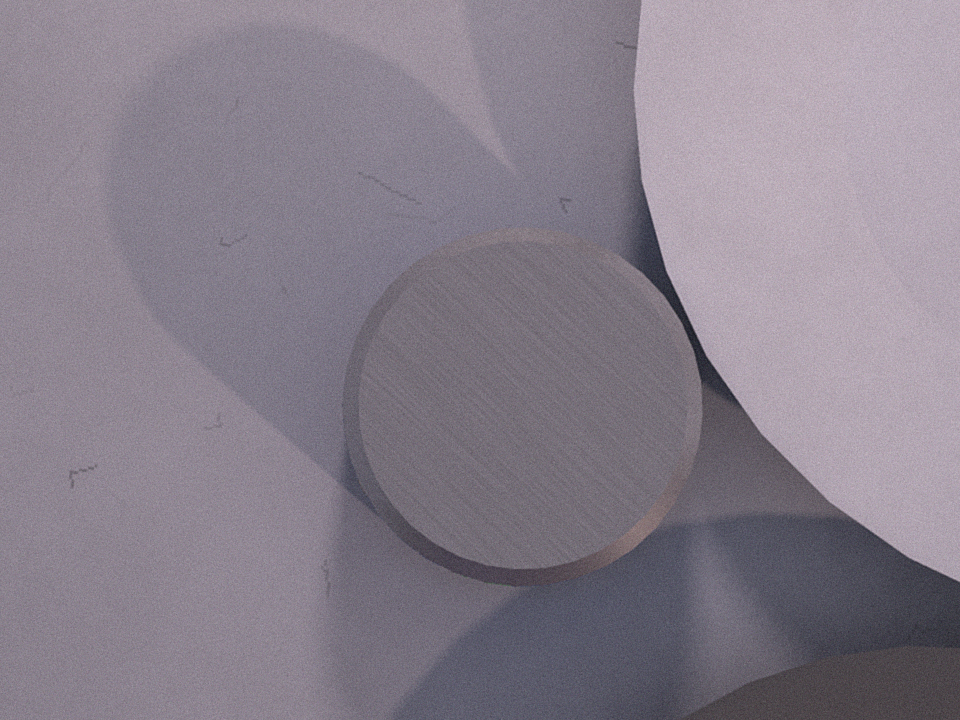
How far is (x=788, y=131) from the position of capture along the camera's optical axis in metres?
0.455

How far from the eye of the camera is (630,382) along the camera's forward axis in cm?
42.1

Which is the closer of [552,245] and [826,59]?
[552,245]

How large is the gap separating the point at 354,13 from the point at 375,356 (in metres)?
0.100

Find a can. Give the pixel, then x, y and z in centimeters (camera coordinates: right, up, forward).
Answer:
[522, 407], at (1.0, -1.1, 42.1)

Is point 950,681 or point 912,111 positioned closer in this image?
point 950,681

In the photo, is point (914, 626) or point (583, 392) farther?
point (914, 626)

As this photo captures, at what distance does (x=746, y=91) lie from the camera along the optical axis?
45.2cm

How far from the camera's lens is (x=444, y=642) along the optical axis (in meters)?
0.449

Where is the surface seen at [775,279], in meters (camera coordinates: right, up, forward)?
(0.073, 0.020, 0.445)

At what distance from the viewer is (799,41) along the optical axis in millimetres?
458

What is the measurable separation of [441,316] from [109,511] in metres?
0.101

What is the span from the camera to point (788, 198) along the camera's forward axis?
45.2 centimetres

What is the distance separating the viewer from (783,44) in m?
0.457

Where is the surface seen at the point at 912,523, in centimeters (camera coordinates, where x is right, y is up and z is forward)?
(10.3, -3.9, 43.0)

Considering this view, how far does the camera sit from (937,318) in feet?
1.492

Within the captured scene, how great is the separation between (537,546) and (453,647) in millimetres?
47
